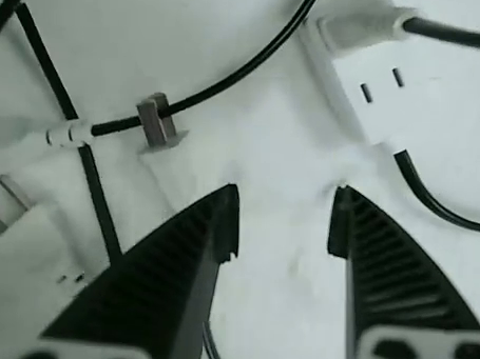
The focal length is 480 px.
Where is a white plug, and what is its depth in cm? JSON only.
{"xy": [365, 88], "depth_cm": 16.2}
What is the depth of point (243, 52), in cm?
17.4
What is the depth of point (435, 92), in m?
0.18
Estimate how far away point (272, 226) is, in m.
0.18
